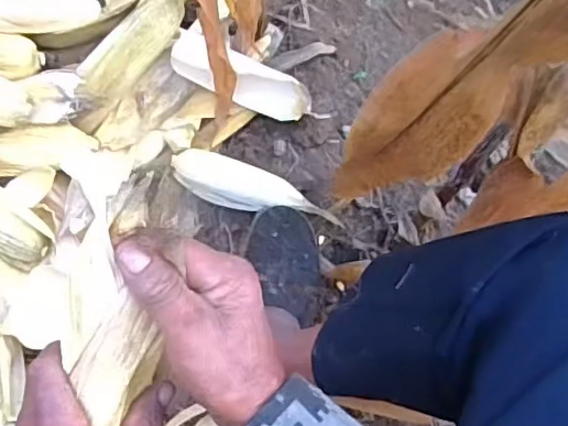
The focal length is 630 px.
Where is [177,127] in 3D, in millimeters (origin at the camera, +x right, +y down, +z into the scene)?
(-156, -124, 905)

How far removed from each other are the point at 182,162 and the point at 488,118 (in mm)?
458

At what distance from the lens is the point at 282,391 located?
0.346 meters

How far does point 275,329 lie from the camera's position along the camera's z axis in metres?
0.721

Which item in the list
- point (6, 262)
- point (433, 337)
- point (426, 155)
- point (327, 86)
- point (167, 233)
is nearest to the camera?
point (167, 233)

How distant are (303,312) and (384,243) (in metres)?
0.152

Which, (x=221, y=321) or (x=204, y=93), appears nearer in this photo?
(x=221, y=321)

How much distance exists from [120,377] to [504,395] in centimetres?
24.2

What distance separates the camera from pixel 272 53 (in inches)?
38.96

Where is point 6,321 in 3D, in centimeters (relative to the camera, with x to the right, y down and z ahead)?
(-34.6, 13.5, 73.2)

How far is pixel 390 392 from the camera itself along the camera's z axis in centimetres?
54.9

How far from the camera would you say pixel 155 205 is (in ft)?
2.973

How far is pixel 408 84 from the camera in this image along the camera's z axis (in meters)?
0.573

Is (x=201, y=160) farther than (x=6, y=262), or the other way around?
(x=201, y=160)

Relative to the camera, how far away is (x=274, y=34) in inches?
39.11

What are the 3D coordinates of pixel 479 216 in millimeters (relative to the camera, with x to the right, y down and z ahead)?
(187, 5, 647)

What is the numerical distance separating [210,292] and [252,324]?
0.029 metres

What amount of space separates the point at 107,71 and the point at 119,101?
5.1 cm

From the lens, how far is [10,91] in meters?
0.766

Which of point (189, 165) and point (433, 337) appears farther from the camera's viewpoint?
point (189, 165)

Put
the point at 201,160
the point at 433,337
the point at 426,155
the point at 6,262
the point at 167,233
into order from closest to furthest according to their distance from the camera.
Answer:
the point at 167,233
the point at 433,337
the point at 426,155
the point at 6,262
the point at 201,160

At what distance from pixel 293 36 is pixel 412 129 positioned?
45.2cm

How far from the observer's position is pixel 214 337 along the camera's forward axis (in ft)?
1.094
